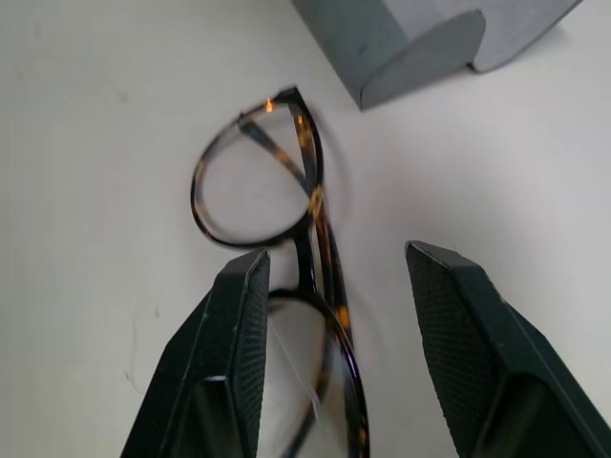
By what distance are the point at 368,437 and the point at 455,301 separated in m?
0.055

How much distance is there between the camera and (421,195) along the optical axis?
0.144 m

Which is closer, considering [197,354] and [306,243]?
[197,354]

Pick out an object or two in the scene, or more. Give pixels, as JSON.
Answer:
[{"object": "glasses", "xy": [278, 218]}]

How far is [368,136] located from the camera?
0.152m

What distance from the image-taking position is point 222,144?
15.2 centimetres

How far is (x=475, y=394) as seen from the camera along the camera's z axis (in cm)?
6.5

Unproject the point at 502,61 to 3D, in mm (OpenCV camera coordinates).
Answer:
(96, -79, 177)

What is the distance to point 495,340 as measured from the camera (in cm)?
6.1

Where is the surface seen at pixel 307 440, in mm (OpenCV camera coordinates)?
(2, 63, 111)

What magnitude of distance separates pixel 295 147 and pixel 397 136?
0.137 ft

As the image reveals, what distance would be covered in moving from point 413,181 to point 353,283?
0.157ft

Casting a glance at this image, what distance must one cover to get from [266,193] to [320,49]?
74mm

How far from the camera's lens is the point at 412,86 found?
0.165 metres

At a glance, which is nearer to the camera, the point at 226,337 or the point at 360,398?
the point at 226,337

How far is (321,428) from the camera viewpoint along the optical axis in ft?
0.365

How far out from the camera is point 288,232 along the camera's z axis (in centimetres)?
13.3

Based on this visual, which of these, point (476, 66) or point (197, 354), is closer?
point (197, 354)
